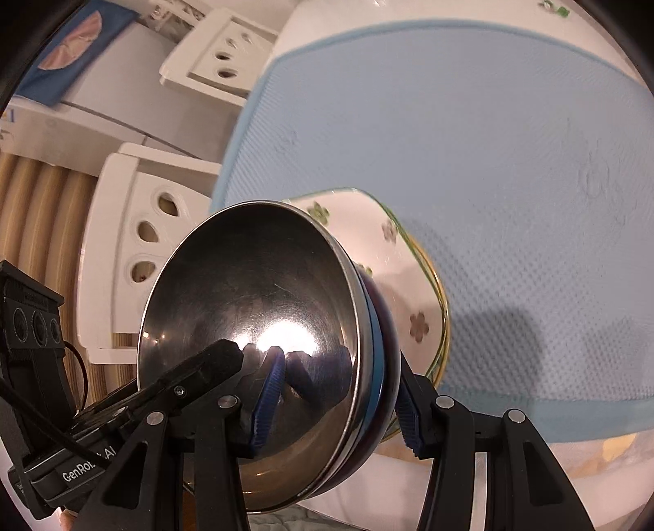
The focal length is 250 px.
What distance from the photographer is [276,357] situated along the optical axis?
107 millimetres

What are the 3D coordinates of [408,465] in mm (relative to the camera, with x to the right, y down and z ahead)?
(67, 149, 170)

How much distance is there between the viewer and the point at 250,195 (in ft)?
0.888

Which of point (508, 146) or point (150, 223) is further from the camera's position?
point (150, 223)

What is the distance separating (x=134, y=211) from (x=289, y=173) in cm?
27.7

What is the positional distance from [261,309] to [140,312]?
318 millimetres

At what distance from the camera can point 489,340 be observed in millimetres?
152

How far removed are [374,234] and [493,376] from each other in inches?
5.24

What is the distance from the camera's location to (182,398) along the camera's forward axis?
9.1 centimetres

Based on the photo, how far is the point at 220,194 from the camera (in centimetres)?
29.8

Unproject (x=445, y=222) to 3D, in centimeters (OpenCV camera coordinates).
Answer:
(8.9, -5.2, 17.4)

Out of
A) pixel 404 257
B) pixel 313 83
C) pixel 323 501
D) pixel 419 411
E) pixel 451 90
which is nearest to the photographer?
pixel 419 411

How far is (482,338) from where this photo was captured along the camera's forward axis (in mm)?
155

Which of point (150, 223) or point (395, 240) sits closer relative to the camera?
point (395, 240)

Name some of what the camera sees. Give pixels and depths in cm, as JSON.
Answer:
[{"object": "steel bowl", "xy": [254, 310], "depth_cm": 13.6}]

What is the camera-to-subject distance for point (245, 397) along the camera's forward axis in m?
0.080

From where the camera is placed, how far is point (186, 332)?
0.139m

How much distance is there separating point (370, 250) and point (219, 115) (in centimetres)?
111.7
